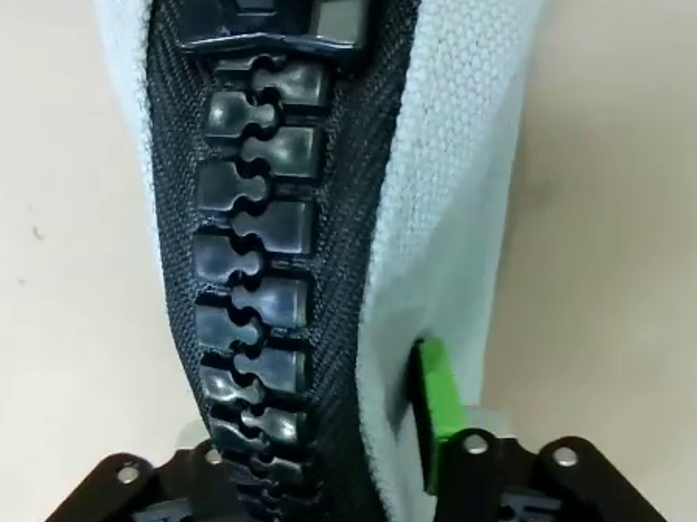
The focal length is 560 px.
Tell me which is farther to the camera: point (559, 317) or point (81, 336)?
point (81, 336)

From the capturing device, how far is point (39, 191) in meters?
0.169

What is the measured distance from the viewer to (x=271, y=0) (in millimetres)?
63

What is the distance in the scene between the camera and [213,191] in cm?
7.2

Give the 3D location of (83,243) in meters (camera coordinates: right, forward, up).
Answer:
(-0.089, 0.176, 0.006)

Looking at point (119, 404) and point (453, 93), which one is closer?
point (453, 93)

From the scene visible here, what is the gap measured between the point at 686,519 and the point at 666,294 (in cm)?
12.9

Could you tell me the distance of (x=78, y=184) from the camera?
166mm

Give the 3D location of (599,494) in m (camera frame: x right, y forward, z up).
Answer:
(0.045, 0.088, -0.041)

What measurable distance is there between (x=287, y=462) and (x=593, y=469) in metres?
0.057

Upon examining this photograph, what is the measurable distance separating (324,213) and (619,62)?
105 millimetres

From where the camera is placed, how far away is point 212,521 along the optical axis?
0.278 ft

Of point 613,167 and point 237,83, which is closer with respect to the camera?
point 237,83

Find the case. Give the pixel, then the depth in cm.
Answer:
(467, 87), 7.1 cm

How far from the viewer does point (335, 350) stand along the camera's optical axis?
0.076 metres

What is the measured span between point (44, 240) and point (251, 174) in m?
0.143

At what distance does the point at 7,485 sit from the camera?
0.863ft

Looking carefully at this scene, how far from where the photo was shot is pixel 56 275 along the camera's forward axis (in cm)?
18.4
